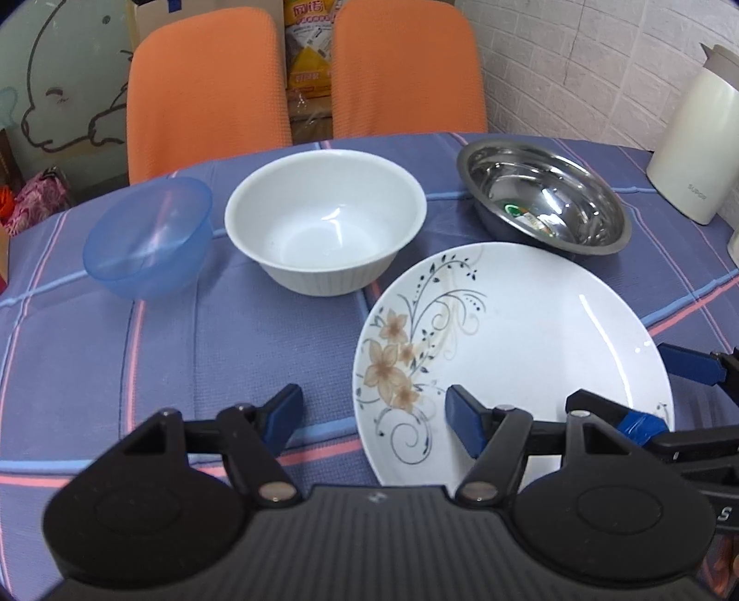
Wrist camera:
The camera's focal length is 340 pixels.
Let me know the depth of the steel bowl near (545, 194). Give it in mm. 254 mm
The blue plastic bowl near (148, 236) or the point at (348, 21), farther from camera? the point at (348, 21)
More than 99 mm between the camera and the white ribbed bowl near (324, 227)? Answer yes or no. yes
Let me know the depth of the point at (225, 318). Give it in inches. 7 in
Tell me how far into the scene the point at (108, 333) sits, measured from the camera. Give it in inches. 7 in
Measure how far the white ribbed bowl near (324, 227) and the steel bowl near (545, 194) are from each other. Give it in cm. 18 cm
